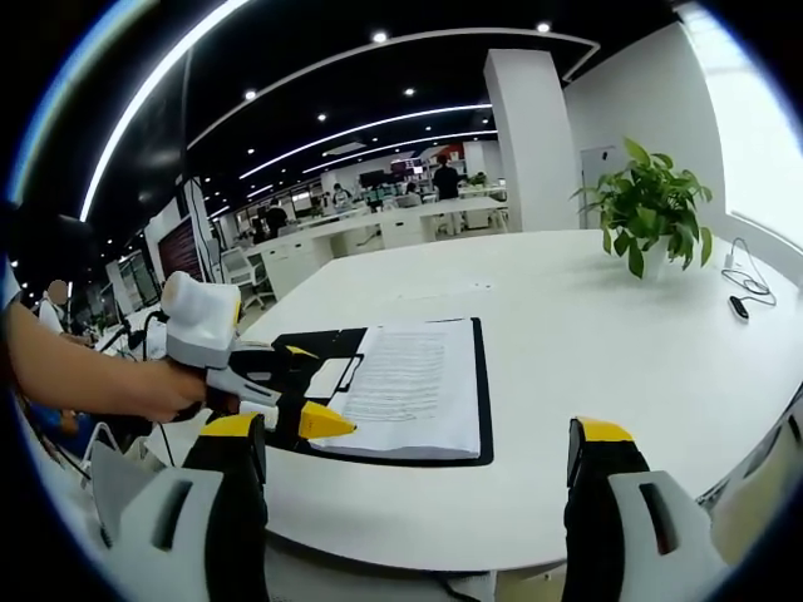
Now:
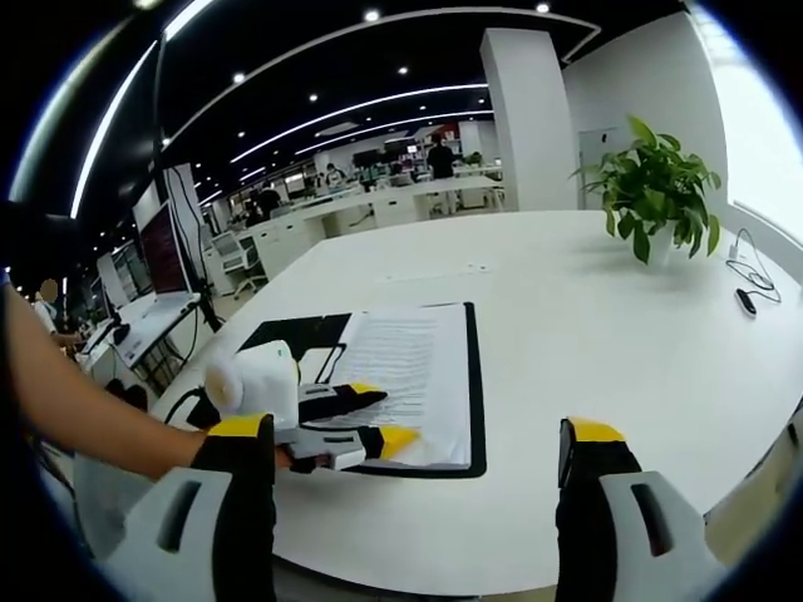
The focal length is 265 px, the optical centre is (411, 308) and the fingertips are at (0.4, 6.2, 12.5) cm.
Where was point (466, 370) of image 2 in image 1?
[474, 375]
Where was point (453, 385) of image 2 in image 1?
[462, 388]
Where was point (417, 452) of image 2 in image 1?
[431, 443]
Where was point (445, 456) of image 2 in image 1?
[456, 447]
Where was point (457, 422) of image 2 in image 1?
[466, 418]
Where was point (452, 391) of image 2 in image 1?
[461, 393]
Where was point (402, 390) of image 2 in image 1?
[416, 391]
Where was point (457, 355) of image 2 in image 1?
[465, 363]
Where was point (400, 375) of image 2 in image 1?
[415, 378]
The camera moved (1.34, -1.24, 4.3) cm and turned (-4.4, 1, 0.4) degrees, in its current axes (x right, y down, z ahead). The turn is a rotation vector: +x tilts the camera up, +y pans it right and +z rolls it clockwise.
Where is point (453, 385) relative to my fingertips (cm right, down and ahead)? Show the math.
Same point in image 1: (462, 388)
Lens distortion: small
Corrected for the turn = (462, 388) rotated by (4.4, -1, -0.4) degrees = (457, 366)
Shift in y = 366 - 385 = -19 px
Pixels from centre = 366 - 308 = 58 px
Depth = (focal length · move down - pixels from centre · move ahead) / shift = (265 · (-1.24) - 58 · 4.3) / (-19) = (-328.6 - 249.4) / (-19) = -578 / (-19) = 30.4 cm
Right of the camera ≈ 5.0 cm
Down from the camera ≈ 9.2 cm
Offset = (right, down, depth) - fingertips = (5.0, 9.2, 30.4) - (0.4, 6.2, 12.5) = (4.6, 3.0, 17.9) cm
Is that point where the fingertips would close? no
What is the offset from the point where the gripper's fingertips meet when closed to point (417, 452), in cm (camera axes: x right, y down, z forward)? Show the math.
Same point in image 1: (431, 443)
Lens distortion: noticeable, but triangulation still works here
Corrected for the turn = (431, 443) rotated by (4.4, -1, -0.4) degrees = (427, 418)
Shift in y = 418 - 452 = -34 px
Pixels from centre = 418 - 308 = 110 px
Depth = (focal length · move down - pixels from centre · move ahead) / shift = (265 · (-1.24) - 110 · 4.3) / (-34) = (-328.6 - 473) / (-34) = -801.6 / (-34) = 23.6 cm
Right of the camera ≈ 0.6 cm
Down from the camera ≈ 14.3 cm
Offset = (right, down, depth) - fingertips = (0.6, 14.3, 23.6) - (0.4, 6.2, 12.5) = (0.2, 8.1, 11.1) cm
Is that point where the fingertips would close? no
